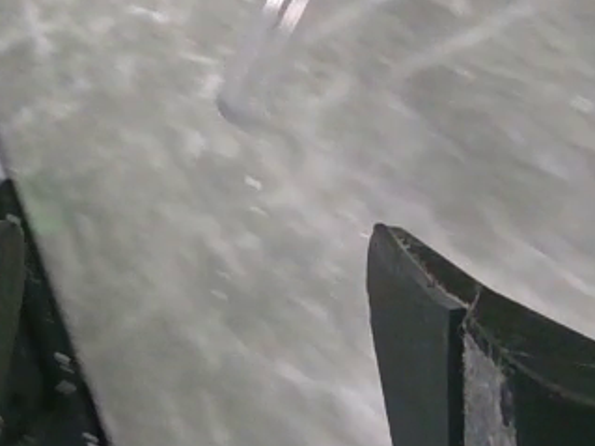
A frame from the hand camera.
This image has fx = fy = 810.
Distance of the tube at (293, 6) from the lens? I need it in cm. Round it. Roughly 30 centimetres
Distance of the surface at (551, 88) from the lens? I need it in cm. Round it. Roughly 25 centimetres
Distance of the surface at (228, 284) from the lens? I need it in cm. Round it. Roughly 31 centimetres
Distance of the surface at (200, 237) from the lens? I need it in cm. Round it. Roughly 32 centimetres
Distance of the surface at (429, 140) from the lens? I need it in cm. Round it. Roughly 27 centimetres
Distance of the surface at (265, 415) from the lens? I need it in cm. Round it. Roughly 29 centimetres
